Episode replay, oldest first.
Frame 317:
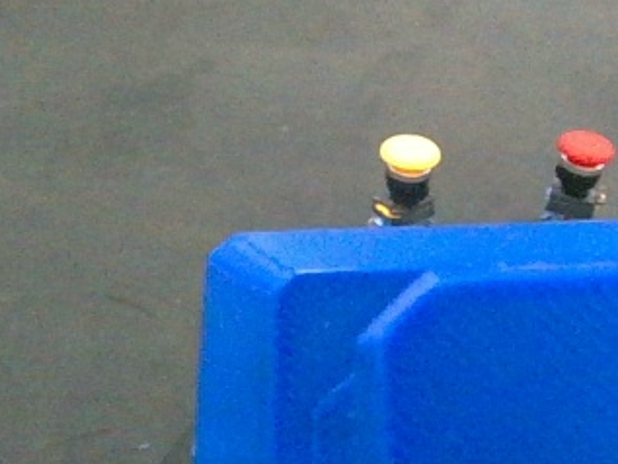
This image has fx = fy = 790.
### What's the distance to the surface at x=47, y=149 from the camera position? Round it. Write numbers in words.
Twenty-six inches.

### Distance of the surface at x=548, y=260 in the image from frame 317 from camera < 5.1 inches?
Yep.

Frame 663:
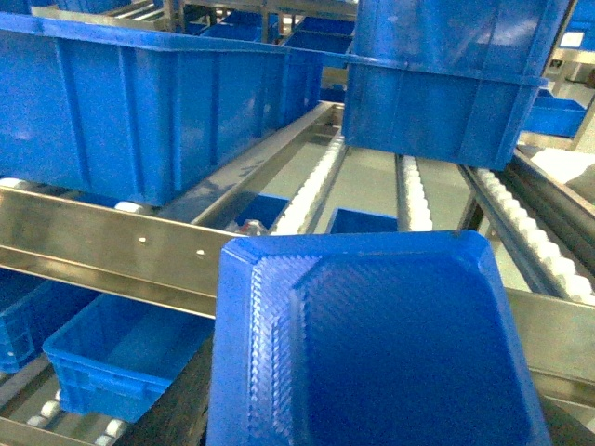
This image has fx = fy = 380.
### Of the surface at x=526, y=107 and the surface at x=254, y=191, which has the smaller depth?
The surface at x=254, y=191.

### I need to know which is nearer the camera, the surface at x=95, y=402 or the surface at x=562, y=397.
The surface at x=562, y=397.

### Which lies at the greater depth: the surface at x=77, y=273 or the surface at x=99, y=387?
The surface at x=99, y=387.

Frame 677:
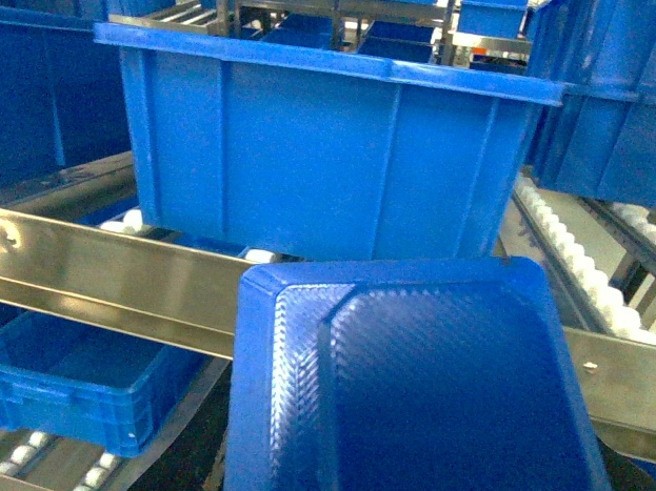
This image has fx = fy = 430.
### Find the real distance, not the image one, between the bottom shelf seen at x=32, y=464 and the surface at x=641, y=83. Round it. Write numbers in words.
Forty-seven inches.

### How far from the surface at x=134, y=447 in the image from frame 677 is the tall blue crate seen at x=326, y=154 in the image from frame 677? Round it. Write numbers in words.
Twenty-seven inches.

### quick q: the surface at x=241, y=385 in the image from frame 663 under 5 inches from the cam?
Yep.

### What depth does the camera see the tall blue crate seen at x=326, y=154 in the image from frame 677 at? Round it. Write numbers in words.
Thirteen inches.

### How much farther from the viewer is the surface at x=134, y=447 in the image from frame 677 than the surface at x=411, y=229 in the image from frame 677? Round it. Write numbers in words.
Sixteen inches.

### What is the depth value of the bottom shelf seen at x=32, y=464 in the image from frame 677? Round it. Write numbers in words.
Thirty inches.

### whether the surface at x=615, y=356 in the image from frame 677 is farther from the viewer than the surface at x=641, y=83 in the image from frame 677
Nope.

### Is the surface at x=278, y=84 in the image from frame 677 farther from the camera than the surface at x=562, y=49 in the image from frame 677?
Nope.

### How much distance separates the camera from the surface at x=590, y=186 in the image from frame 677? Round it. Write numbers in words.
Twenty-eight inches.

